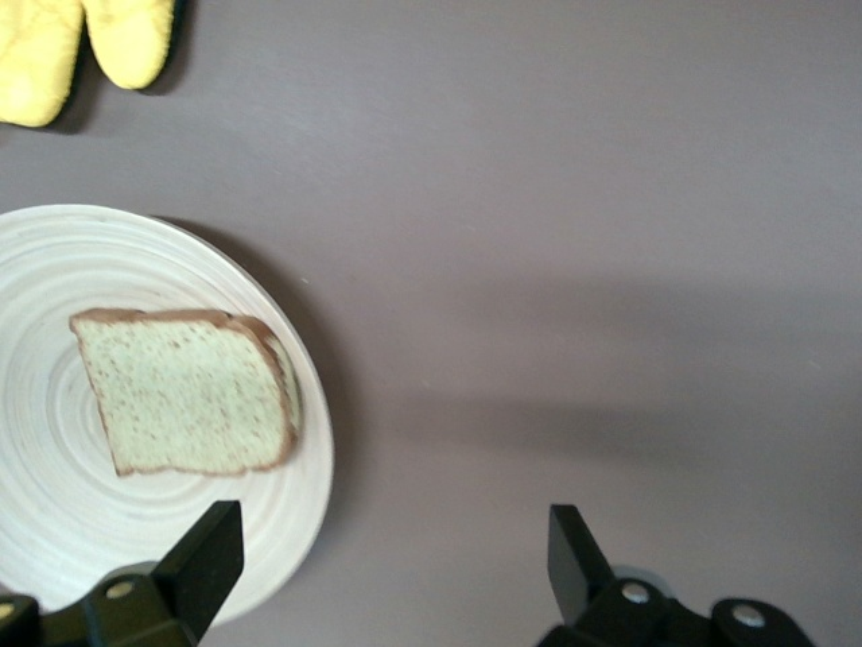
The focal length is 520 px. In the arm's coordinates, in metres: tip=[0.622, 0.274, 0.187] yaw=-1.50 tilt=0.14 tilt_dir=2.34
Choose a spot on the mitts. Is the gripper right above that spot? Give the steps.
Mitts: pixel (41, 61)
Where the gripper would land: (445, 359)
Gap right in the image: about -0.234 m
Gap up in the image: about 0.185 m
Image right, in the arm's axes = (cos(yaw), sin(yaw)) = (cos(-1.50), sin(-1.50)) = (0.071, -0.997)
Image up, in the arm's axes = (-sin(yaw), cos(yaw)) = (0.997, 0.071)
Move = gap right * image right + gap up * image up = -0.234 * (0.071, -0.997) + 0.185 * (0.997, 0.071) = (0.168, 0.246) m
New position = tip + move = (0.622, 0.274) + (0.168, 0.246) = (0.790, 0.520) m
Length of the move = sqrt(0.168^2 + 0.246^2) = 0.298 m
Lined up (within 0.02 m)? 0.298 >= 0.02, so no
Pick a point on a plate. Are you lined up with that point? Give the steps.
Plate: pixel (81, 270)
Where the gripper would land: (445, 359)
Gap right in the image: about -0.225 m
Gap up in the image: about 0.063 m
Image right, in the arm's axes = (cos(yaw), sin(yaw)) = (cos(-1.50), sin(-1.50)) = (0.071, -0.997)
Image up, in the arm's axes = (-sin(yaw), cos(yaw)) = (0.997, 0.071)
Move = gap right * image right + gap up * image up = -0.225 * (0.071, -0.997) + 0.063 * (0.997, 0.071) = (0.047, 0.229) m
New position = tip + move = (0.622, 0.274) + (0.047, 0.229) = (0.669, 0.503) m
Length of the move = sqrt(0.047^2 + 0.229^2) = 0.234 m
Lined up (within 0.02 m)? 0.234 >= 0.02, so no
